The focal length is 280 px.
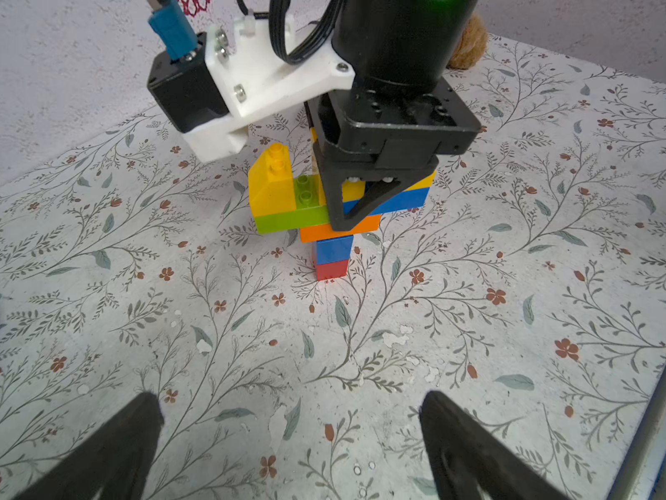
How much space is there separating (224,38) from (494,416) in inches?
11.83

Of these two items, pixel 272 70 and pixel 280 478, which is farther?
pixel 280 478

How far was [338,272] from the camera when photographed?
0.287 m

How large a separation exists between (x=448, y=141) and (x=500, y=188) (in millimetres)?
274

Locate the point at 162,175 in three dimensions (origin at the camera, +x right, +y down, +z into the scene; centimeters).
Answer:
(-24.5, -10.1, 37.3)

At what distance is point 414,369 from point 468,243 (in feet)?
0.478

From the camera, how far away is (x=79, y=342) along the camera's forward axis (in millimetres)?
255

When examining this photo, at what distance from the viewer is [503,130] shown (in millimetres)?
419

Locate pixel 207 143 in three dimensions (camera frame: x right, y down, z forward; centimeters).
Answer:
(-6.3, -5.0, 13.1)

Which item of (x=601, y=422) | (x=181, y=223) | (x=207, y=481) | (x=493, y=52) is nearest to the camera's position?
(x=207, y=481)

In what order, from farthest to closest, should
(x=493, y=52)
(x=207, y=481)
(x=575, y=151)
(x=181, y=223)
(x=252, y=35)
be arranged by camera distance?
1. (x=493, y=52)
2. (x=575, y=151)
3. (x=181, y=223)
4. (x=207, y=481)
5. (x=252, y=35)

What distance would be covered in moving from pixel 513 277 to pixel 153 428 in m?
0.321

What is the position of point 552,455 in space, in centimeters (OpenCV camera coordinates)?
(15.7, 14.0, 22.9)

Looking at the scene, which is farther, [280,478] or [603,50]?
[603,50]

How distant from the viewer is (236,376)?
24.6 centimetres

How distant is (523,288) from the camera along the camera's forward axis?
298 millimetres

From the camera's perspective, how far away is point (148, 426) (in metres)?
0.084

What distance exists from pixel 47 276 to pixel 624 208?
66.0cm

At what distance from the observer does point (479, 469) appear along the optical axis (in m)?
0.074

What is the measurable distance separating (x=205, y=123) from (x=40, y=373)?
30.3cm

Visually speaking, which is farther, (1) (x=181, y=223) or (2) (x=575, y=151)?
(2) (x=575, y=151)

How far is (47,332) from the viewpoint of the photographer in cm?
25.9

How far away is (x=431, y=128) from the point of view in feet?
0.415
